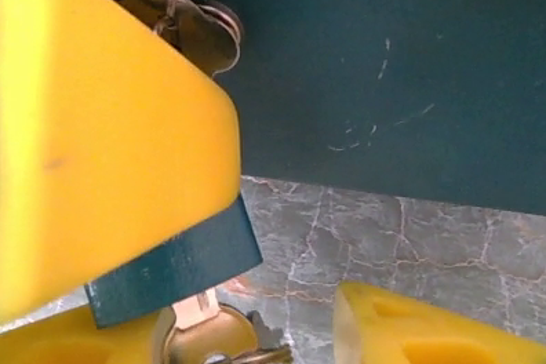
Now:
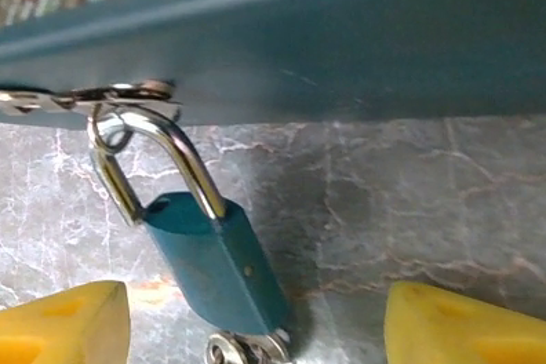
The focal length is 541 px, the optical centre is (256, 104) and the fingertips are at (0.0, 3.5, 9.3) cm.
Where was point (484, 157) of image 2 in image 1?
[418, 245]
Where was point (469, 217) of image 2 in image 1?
[398, 276]
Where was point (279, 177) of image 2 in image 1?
[275, 210]
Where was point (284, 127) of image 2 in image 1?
[291, 179]
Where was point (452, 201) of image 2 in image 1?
[391, 264]
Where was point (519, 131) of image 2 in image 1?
[440, 237]
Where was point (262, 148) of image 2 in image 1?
[268, 186]
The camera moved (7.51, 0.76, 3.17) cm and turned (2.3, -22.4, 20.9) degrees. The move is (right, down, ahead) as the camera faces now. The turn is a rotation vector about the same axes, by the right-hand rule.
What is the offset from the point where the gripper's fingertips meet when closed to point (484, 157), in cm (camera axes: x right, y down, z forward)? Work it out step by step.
Same point in image 1: (418, 245)
Lens distortion: small
Corrected for the turn = (418, 245) rotated by (-2.3, 22.4, -20.9) degrees = (755, 177)
Shift in x = 755 - 484 = 271 px
Pixels from centre = 755 - 256 = 499 px
Depth = (focal length × move right - pixels from centre × move ahead) / shift = (541 × 7.51 - 499 × 3.17) / 271 = (4062.91 - 1581.83) / 271 = 2481.08 / 271 = 9.2 cm
Right of the camera = (x - centre x) × depth / focal length = (484 - 256) × 9.2 / 541 = 3.9 cm
Down from the camera = (y - centre y) × depth / focal length = (157 - 104) × 9.2 / 541 = 0.9 cm
From the fingertips = (right, down, depth) - fingertips = (3.9, 0.9, 9.2) - (0.0, 3.5, 9.3) = (3.9, -2.6, -0.1) cm
Between the fingers? no
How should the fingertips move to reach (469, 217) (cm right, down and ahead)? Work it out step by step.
Same point in image 1: (398, 276)
Lens distortion: small
Corrected for the turn = (398, 276) rotated by (-2.3, 22.4, -20.9) degrees = (742, 221)
Shift in x = 742 - 469 = 273 px
Pixels from centre = 742 - 256 = 486 px
Depth = (focal length × move right - pixels from centre × move ahead) / shift = (541 × 7.51 - 486 × 3.17) / 273 = (4062.91 - 1540.62) / 273 = 2522.29 / 273 = 9.2 cm
Right of the camera = (x - centre x) × depth / focal length = (469 - 256) × 9.2 / 541 = 3.6 cm
Down from the camera = (y - centre y) × depth / focal length = (217 - 104) × 9.2 / 541 = 1.9 cm
From the fingertips = (right, down, depth) - fingertips = (3.6, 1.9, 9.2) - (0.0, 3.5, 9.3) = (3.6, -1.6, -0.1) cm
Between the fingers? maybe
